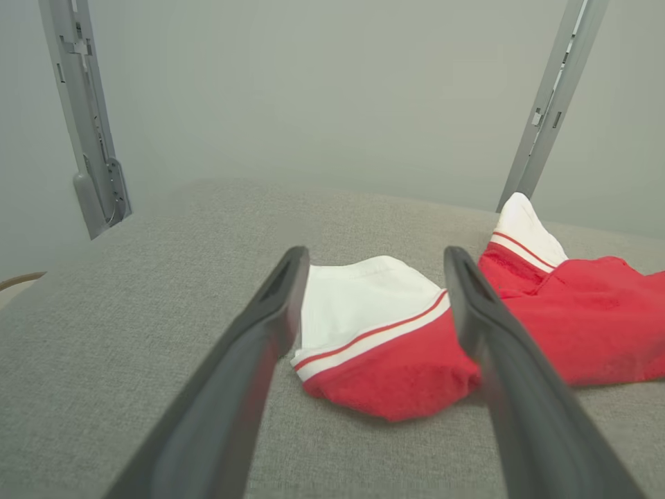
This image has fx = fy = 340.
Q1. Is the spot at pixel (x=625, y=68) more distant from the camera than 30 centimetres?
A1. yes

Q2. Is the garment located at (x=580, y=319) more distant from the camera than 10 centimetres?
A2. yes

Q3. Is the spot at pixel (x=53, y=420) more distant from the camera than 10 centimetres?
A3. yes

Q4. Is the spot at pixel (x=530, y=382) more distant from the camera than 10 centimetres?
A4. no

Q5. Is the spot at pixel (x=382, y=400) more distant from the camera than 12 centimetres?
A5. yes

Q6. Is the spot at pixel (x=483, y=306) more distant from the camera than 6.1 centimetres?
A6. yes

